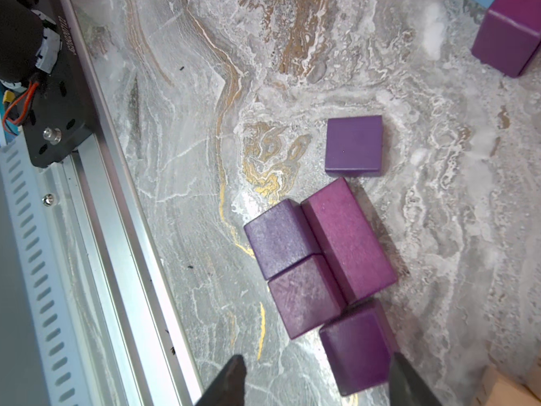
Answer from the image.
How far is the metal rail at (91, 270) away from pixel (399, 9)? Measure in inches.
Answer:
roughly 11.0 in
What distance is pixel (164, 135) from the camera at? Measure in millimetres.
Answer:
227 mm, roughly.
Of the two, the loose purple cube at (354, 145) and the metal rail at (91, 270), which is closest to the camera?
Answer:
That would be the loose purple cube.
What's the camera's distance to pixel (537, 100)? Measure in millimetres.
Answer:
Its depth is about 122 mm.
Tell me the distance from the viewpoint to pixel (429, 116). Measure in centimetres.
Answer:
It's about 14.4 cm away.
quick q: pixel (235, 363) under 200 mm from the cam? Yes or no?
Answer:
Yes
